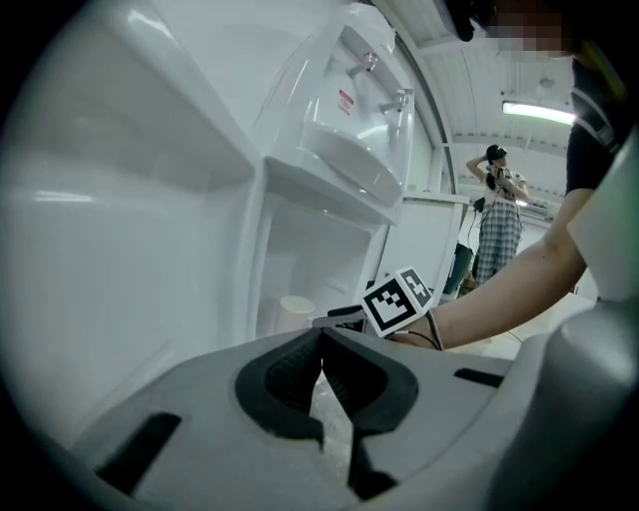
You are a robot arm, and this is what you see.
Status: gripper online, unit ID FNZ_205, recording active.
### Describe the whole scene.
A gripper with dark jaws is held near a glossy white fixture that has taps and a recess with a pale cup in it. Someone's arm reaches in from the right beside a cube with black-and-white markers. Further back, a person in a dark cap and plaid bottoms stands under a lit ceiling light with a hand raised to their head.

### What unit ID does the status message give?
The unit ID given is FNZ_205.

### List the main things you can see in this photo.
A white dispenser with taps, a pale cup, a black-and-white patterned marker cube, gripper jaws, two people and a ceiling light.

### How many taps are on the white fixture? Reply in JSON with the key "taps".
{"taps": 2}

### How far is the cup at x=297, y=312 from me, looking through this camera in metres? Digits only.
0.315

